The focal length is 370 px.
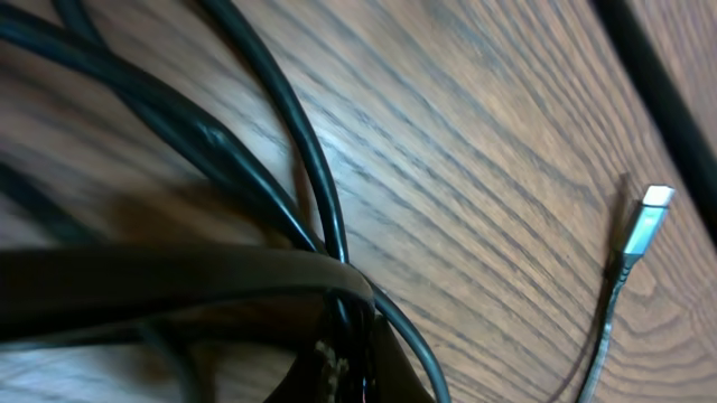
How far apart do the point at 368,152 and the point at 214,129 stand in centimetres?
3.7

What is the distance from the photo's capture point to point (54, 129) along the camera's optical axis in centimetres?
6.6

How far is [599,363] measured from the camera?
167 mm

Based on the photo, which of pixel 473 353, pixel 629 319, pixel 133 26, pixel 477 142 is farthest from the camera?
pixel 629 319

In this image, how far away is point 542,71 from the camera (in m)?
0.109

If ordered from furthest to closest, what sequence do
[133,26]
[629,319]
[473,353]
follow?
1. [629,319]
2. [473,353]
3. [133,26]

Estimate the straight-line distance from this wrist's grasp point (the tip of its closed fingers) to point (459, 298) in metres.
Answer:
0.042

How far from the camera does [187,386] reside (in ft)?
0.282

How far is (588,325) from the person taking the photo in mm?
157

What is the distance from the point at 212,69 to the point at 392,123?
4.4 centimetres

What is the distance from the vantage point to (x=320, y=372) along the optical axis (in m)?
0.064

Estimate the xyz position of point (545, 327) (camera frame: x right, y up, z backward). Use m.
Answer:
(0.074, -0.050, -0.144)

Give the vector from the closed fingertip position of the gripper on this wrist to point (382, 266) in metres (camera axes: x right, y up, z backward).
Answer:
(0.007, 0.015, -0.009)

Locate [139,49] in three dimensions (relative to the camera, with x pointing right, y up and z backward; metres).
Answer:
(-0.042, 0.029, -0.068)

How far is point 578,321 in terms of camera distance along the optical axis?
153 mm

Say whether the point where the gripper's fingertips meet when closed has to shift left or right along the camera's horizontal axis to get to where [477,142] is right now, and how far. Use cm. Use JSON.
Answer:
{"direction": "right", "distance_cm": 3.5}

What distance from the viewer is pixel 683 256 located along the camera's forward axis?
0.176 meters

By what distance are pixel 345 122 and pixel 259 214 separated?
0.098 feet

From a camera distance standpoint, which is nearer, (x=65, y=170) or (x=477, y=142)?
(x=65, y=170)

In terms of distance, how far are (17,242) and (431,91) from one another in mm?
95

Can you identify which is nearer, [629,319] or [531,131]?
[531,131]

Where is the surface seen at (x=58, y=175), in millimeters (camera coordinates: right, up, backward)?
(-57, 5, -68)

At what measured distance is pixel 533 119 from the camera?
4.43 inches

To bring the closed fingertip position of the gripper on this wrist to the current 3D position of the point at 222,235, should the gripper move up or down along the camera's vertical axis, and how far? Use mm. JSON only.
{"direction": "up", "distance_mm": 26}

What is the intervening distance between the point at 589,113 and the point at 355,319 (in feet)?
0.342

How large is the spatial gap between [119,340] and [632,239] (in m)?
0.176

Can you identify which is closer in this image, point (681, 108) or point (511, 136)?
point (511, 136)
